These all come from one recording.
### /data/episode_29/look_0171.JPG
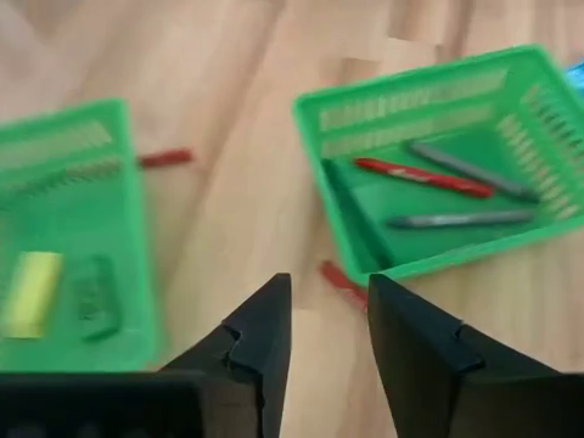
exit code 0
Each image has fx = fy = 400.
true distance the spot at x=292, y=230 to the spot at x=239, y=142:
0.079 meters
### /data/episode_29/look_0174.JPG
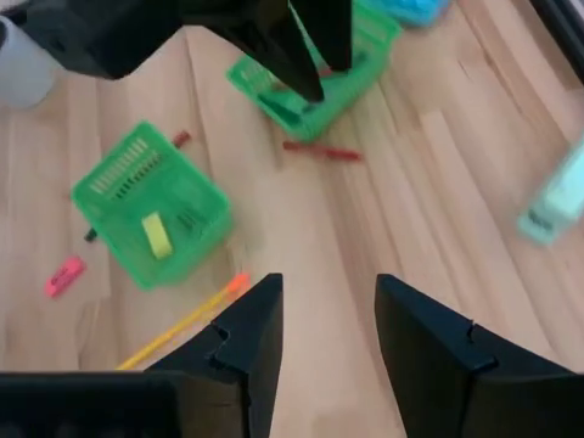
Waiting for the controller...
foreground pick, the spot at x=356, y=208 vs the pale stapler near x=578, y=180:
the pale stapler near x=578, y=180
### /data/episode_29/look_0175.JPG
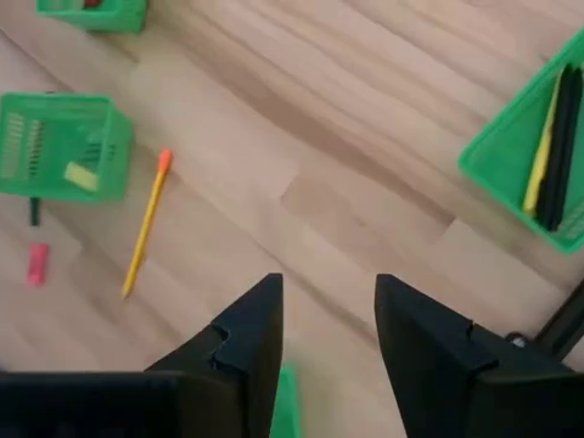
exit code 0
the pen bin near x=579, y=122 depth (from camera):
0.348 meters
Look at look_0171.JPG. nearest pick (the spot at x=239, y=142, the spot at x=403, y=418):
the spot at x=403, y=418
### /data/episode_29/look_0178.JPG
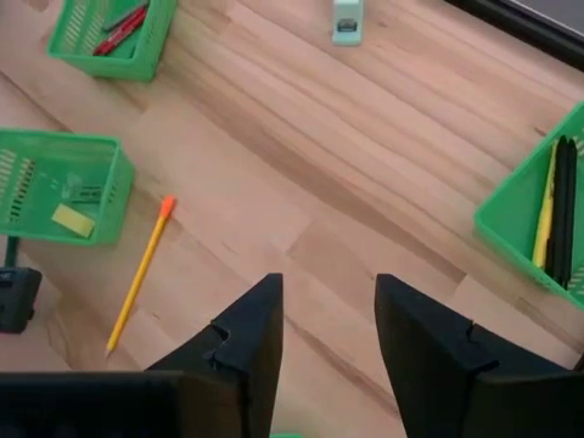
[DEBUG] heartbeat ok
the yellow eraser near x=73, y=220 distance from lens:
0.438 meters
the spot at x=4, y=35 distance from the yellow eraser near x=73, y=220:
0.307 meters
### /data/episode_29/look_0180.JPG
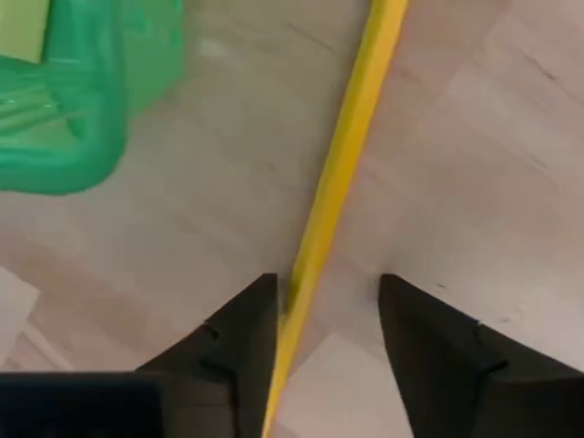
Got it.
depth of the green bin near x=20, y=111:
0.102 meters
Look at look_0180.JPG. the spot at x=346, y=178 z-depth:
0.097 meters
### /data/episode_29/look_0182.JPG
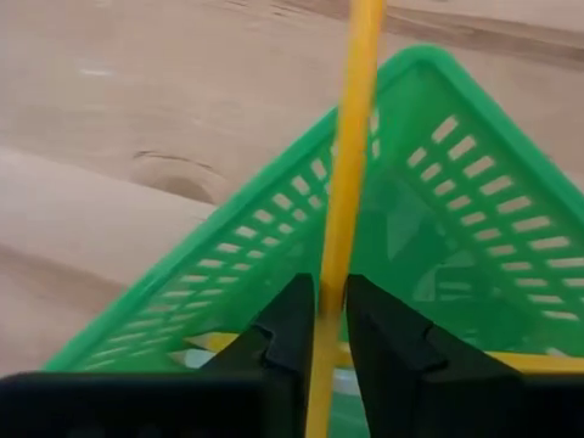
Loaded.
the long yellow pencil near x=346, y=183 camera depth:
0.105 meters
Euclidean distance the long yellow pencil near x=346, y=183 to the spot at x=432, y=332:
0.048 meters
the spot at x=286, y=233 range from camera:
0.159 meters
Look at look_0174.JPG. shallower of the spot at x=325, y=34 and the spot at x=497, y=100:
the spot at x=325, y=34
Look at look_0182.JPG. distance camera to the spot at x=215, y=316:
0.162 meters
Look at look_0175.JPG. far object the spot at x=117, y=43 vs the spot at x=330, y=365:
the spot at x=117, y=43
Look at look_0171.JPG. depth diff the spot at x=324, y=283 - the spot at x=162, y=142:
-0.054 meters
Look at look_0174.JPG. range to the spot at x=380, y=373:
0.344 meters
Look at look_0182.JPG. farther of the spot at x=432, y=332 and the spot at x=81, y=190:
the spot at x=81, y=190
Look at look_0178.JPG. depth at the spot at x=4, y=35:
0.535 meters
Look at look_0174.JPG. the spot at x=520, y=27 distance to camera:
0.418 meters
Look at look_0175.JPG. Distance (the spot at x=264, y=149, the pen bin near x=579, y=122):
0.297 meters
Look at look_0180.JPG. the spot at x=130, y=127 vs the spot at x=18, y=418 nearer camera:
the spot at x=18, y=418
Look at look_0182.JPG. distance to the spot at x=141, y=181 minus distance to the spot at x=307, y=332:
0.093 meters
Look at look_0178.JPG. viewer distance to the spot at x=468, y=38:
0.435 meters
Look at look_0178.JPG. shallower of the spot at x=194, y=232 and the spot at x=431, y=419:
the spot at x=431, y=419
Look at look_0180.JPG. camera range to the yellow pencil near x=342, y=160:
0.095 meters
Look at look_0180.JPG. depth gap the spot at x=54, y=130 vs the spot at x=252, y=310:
0.022 meters
